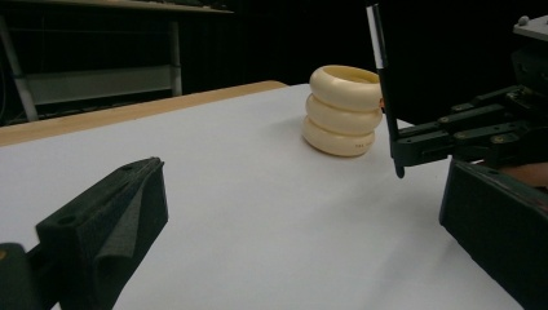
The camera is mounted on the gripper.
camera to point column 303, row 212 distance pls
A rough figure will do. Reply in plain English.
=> Around 27 cm.
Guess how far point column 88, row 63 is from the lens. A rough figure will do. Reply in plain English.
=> Point column 88, row 63 sits about 142 cm away.
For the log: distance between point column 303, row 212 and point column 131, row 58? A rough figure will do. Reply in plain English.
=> About 161 cm apart.
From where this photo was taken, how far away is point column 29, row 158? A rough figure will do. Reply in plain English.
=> About 29 cm.
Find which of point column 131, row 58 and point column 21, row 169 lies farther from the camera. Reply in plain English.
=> Point column 131, row 58, by depth.
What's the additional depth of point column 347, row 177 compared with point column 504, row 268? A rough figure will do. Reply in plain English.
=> It's 27 cm deeper.
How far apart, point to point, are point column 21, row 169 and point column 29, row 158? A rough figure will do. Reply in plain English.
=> I get 2 cm.
